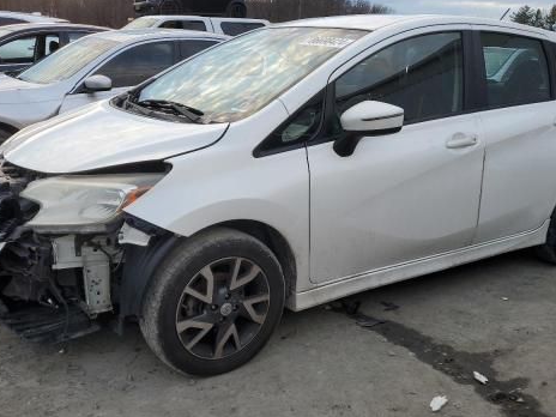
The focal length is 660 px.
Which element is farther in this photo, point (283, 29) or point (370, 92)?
point (283, 29)

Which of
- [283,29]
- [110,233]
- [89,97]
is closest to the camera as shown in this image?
[110,233]

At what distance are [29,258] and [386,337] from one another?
78.7 inches

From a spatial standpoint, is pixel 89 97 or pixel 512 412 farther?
pixel 89 97

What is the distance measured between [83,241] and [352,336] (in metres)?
1.64

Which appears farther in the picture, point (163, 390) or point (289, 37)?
point (289, 37)

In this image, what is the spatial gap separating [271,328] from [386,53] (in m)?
1.69

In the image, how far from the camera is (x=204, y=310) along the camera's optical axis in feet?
10.7

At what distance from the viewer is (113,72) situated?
6.83 metres

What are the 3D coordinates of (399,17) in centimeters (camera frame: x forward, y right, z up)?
(413, 77, 120)

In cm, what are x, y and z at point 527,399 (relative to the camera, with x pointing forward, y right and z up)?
(320, 122, -93)

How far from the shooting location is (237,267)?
3.26 meters

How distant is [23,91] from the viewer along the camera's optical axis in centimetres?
656

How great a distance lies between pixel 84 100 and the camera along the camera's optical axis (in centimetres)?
657

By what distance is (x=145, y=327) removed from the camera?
10.4 feet

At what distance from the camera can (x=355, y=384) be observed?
130 inches

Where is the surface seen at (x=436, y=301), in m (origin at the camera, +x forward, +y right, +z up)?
(4.33, 1.05, -0.61)

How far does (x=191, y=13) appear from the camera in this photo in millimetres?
22473

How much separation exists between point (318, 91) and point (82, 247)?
144 cm

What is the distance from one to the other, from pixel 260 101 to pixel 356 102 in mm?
537

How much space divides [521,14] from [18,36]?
2219 centimetres

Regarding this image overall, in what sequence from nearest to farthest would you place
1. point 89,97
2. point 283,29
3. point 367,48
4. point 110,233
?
point 110,233 → point 367,48 → point 283,29 → point 89,97

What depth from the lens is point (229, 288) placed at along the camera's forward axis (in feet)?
10.7
